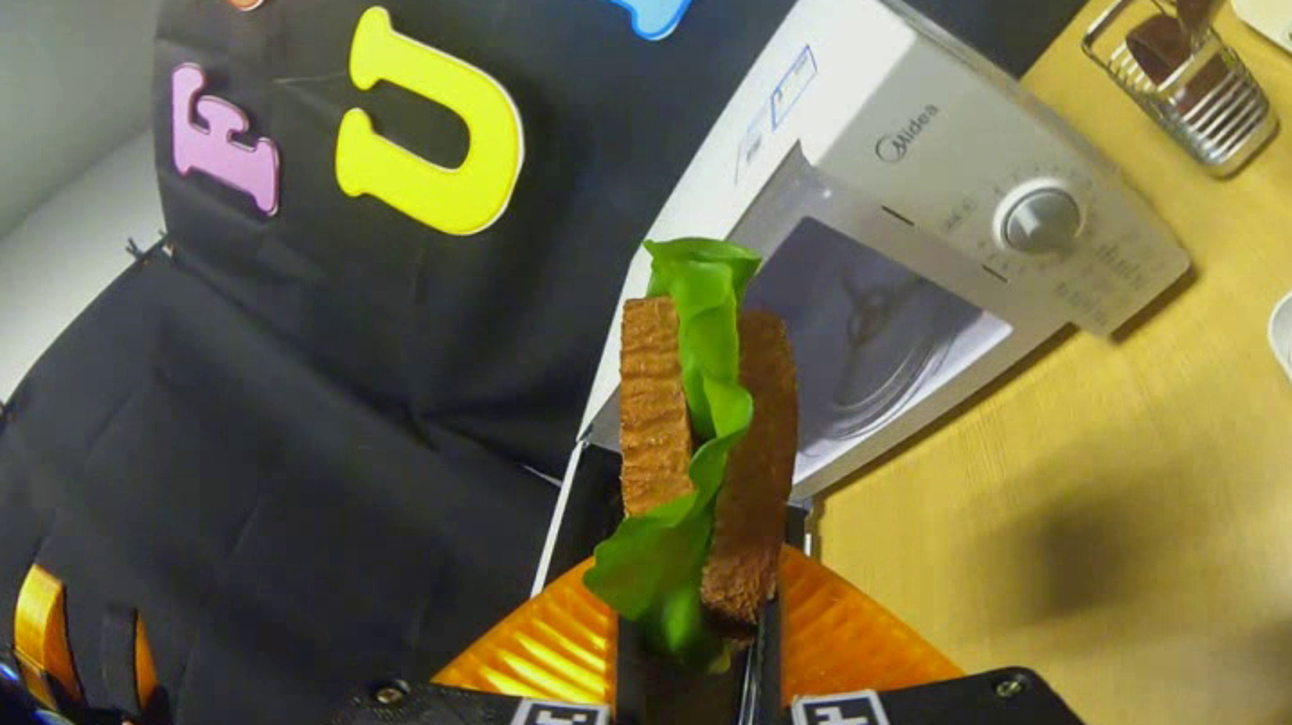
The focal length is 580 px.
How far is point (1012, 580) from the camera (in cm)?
29.1
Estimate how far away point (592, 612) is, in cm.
9.6
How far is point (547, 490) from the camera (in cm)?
90.7
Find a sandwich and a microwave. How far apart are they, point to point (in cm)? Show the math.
Sandwich: at (709, 405), depth ≈ 11.9 cm
Microwave: at (949, 225), depth ≈ 25.3 cm
Difference in the image plane ≈ 13.6 cm
Depth difference = 25.3 - 11.9 = 13.4 cm
Total distance = √(difference in the image plane² + depth difference²) = √(13.6² + 13.4²) = 19.1 cm
